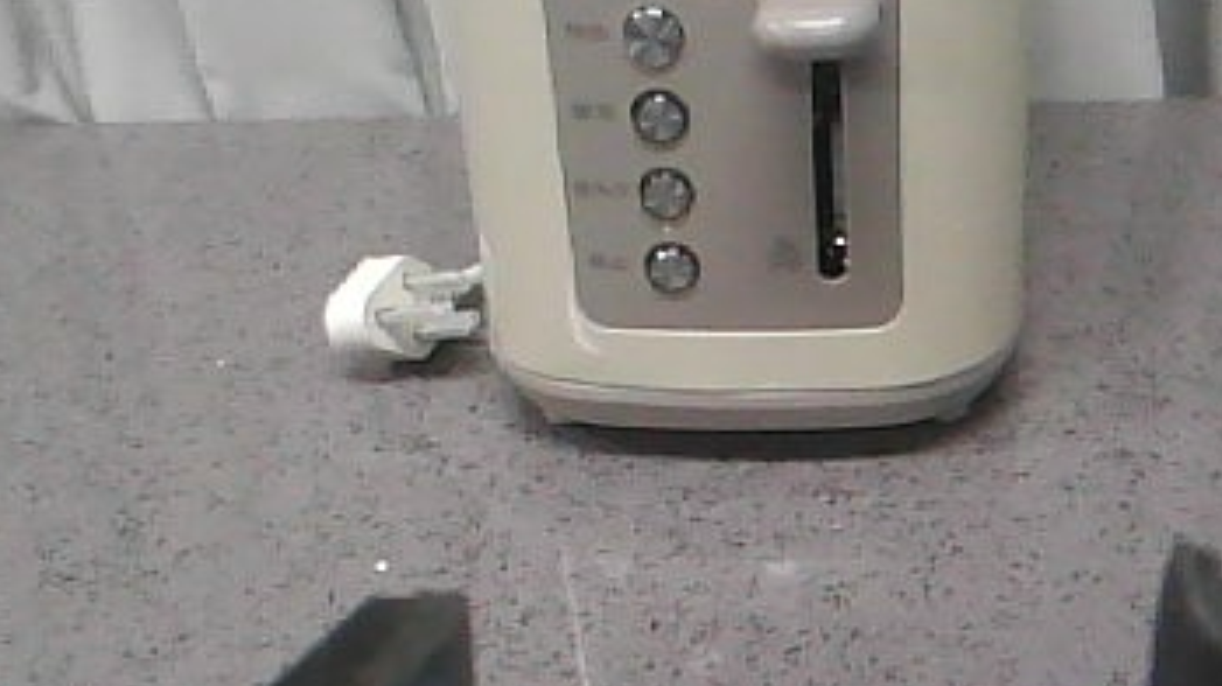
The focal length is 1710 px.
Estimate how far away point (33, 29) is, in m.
0.689
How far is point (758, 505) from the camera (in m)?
0.449
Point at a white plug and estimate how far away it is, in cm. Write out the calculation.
Position in the image: (393, 306)
Opposite edges: (402, 257), (402, 358)
Apparent size = 358 - 257 = 101 px
Actual size ≈ 3.0 cm
Depth = focal length · actual size / apparent size = 1710 · 3.0 / 101 = 50.8 cm
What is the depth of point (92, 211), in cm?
62.4
